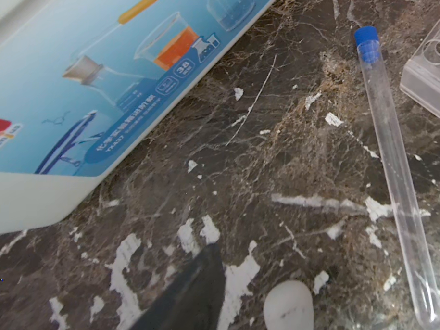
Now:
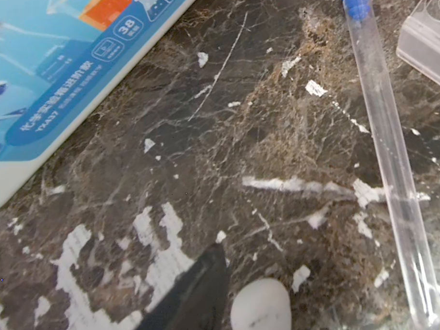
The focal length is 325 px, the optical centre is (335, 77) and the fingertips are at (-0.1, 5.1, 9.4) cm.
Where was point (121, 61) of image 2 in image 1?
[174, 95]
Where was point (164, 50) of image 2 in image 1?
[206, 85]
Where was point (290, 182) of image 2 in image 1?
[311, 198]
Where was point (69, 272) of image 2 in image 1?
[121, 275]
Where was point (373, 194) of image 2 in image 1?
[382, 210]
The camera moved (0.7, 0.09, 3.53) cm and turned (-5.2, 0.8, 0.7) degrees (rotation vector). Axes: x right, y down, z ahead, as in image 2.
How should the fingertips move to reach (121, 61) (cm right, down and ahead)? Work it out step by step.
Same point in image 1: (174, 95)
Lens distortion: small
Without the rotation = (174, 95) rotated by (5.2, -0.8, -0.7) degrees = (169, 68)
Disparity in x = 169 - 121 = 48 px
Pixels from centre = 169 - 335 = -166 px
Depth = (focal length * move right - pixels from centre * move ahead) / disparity = (325 * 0.7 - (-166) * 3.53) / 48 = (227.5 - (-585.98)) / 48 = 813.48 / 48 = 16.9 cm
Right of the camera = (x - centre x) * depth / focal length = (121 - 335) * 16.9 / 325 = -11.1 cm
Down from the camera = (y - centre y) * depth / focal length = (61 - 77) * 16.9 / 325 = -0.8 cm
From the fingertips = (right, down, depth) - fingertips = (-11.1, -0.8, 16.9) - (-0.1, 5.1, 9.4) = (-11.0, -5.9, 7.5) cm
Between the fingers? no
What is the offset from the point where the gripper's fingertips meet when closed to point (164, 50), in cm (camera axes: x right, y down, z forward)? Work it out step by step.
Same point in image 1: (206, 85)
Lens distortion: small
Without the rotation = (206, 85) rotated by (5.2, -0.8, -0.7) degrees = (200, 57)
Disparity in x = 200 - 164 = 36 px
Pixels from centre = 200 - 335 = -135 px
Depth = (focal length * move right - pixels from centre * move ahead) / disparity = (325 * 0.7 - (-135) * 3.53) / 36 = (227.5 - (-476.55)) / 36 = 704.05 / 36 = 19.6 cm
Right of the camera = (x - centre x) * depth / focal length = (164 - 335) * 19.6 / 325 = -10.3 cm
Down from the camera = (y - centre y) * depth / focal length = (50 - 77) * 19.6 / 325 = -1.6 cm
From the fingertips = (right, down, depth) - fingertips = (-10.3, -1.6, 19.6) - (-0.1, 5.1, 9.4) = (-10.2, -6.7, 10.2) cm
Between the fingers? no
